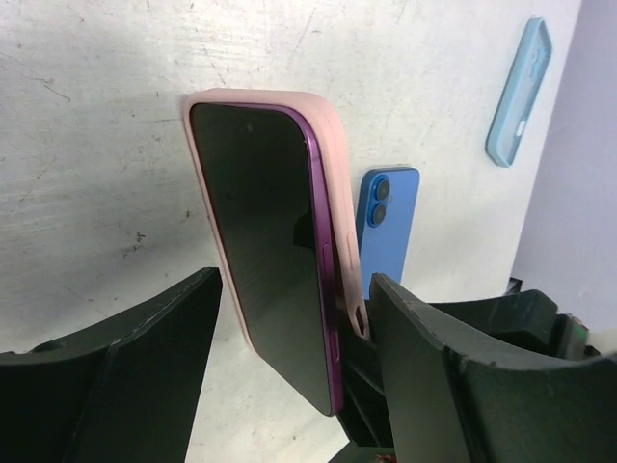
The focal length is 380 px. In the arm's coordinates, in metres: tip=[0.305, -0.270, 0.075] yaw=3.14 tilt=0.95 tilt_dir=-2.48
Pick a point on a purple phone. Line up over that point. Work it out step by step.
Purple phone: at (271, 242)
Spot straight below the gripper: (293, 279)
Offset right in the picture ≈ -0.001 m
Offset up in the picture ≈ 0.012 m
Picture right, in the arm's axes = (cos(yaw), sin(yaw)) = (cos(3.14), sin(3.14)) = (-1.000, 0.002)
Picture up, in the arm's axes = (-sin(yaw), cos(yaw)) = (-0.002, -1.000)
Move = offset right * picture right + offset up * picture up = -0.001 * (-1.000, 0.002) + 0.012 * (-0.002, -1.000) = (0.001, -0.012) m
New position = tip + move = (0.305, -0.270) + (0.001, -0.012) = (0.306, -0.282) m
Distance to move = sqrt(0.001^2 + (-0.012)^2) = 0.012 m
Lined up before moving (within 0.02 m)? 0.012 < 0.02, so yes
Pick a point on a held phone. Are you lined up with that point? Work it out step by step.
Held phone: at (386, 236)
Spot straight below the gripper: (293, 279)
Offset right in the picture ≈ 0.148 m
Offset up in the picture ≈ -0.035 m, ignoring height (the point only appears above the landing spot because of the viewpoint)
Picture right, in the arm's axes = (cos(yaw), sin(yaw)) = (cos(3.14), sin(3.14)) = (-1.000, 0.002)
Picture up, in the arm's axes = (-sin(yaw), cos(yaw)) = (-0.002, -1.000)
Move = offset right * picture right + offset up * picture up = 0.148 * (-1.000, 0.002) + (-0.035) * (-0.002, -1.000) = (-0.148, 0.035) m
New position = tip + move = (0.305, -0.270) + (-0.148, 0.035) = (0.157, -0.235) m
Distance to move = sqrt((-0.148)^2 + 0.035^2) = 0.152 m
Lined up (within 0.02 m)? 0.152 >= 0.02, so no
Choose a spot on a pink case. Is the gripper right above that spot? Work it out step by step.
Pink case: at (337, 174)
Spot straight below the gripper: (293, 279)
Offset right in the picture ≈ 0.000 m
Offset up in the picture ≈ 0.044 m
Picture right, in the arm's axes = (cos(yaw), sin(yaw)) = (cos(3.14), sin(3.14)) = (-1.000, 0.002)
Picture up, in the arm's axes = (-sin(yaw), cos(yaw)) = (-0.002, -1.000)
Move = offset right * picture right + offset up * picture up = 0.000 * (-1.000, 0.002) + 0.044 * (-0.002, -1.000) = (0.000, -0.044) m
New position = tip + move = (0.305, -0.270) + (0.000, -0.044) = (0.305, -0.314) m
Distance to move = sqrt(0.000^2 + (-0.044)^2) = 0.044 m
Lined up (within 0.02 m)? 0.044 >= 0.02, so no
